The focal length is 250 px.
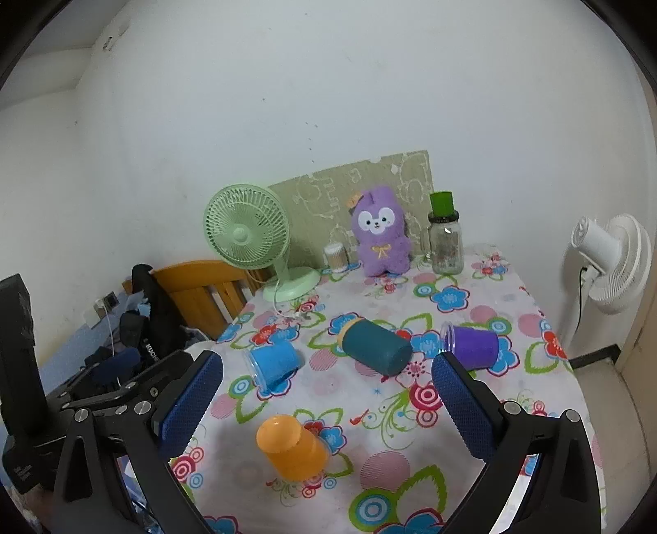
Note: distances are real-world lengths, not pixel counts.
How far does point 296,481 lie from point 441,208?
549 mm

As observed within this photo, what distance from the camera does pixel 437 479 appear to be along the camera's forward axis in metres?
0.193

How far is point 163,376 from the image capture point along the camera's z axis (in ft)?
0.372

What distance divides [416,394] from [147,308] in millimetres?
1051

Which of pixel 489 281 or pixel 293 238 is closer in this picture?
pixel 489 281

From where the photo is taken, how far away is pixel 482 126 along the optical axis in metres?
0.468

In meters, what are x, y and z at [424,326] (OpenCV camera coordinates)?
(0.176, 0.082, 0.428)

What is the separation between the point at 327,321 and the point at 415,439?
319mm

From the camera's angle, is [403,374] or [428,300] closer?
[403,374]

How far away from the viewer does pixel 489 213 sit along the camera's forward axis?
57.4cm

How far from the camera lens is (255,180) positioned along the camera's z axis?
69.4 centimetres

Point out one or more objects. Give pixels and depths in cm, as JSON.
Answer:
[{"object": "purple plastic cup", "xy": [472, 344], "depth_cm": 28.3}, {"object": "green desk fan", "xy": [250, 234], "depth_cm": 54.2}, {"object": "blue plastic cup", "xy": [273, 363], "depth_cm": 38.4}]

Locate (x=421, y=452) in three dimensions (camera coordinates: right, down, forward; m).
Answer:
(0.112, 0.201, 0.231)

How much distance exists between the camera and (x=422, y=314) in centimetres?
45.8

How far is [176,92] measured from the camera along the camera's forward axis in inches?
22.69

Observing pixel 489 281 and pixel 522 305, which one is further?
pixel 489 281

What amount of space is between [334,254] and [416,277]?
239 mm

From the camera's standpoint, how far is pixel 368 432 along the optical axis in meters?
0.281
